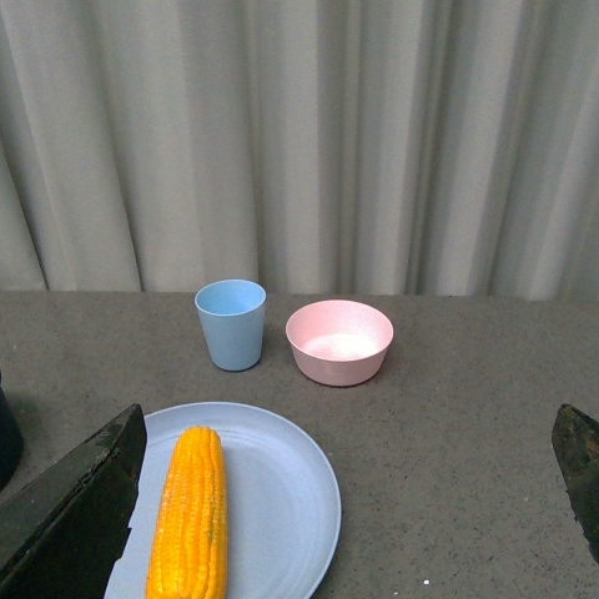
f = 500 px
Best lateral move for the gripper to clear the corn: right.
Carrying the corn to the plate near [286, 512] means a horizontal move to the right in the frame.
